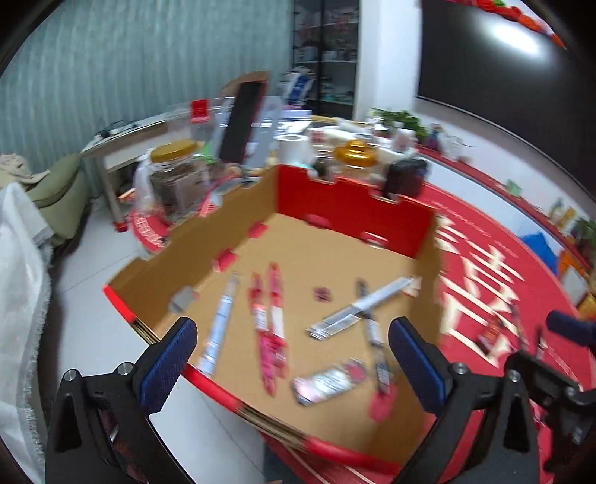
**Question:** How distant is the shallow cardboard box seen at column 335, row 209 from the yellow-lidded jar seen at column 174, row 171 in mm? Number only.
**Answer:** 322

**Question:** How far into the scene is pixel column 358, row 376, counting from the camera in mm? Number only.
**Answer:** 179

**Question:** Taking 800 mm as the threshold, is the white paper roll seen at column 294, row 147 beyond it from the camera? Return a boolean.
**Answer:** false

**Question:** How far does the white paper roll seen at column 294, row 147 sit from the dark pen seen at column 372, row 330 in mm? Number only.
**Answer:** 357

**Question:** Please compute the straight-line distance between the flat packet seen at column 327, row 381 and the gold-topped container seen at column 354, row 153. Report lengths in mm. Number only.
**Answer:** 369

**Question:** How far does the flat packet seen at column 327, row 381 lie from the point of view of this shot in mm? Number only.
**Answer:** 174

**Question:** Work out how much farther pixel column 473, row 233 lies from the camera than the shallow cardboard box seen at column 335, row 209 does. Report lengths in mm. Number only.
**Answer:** 53

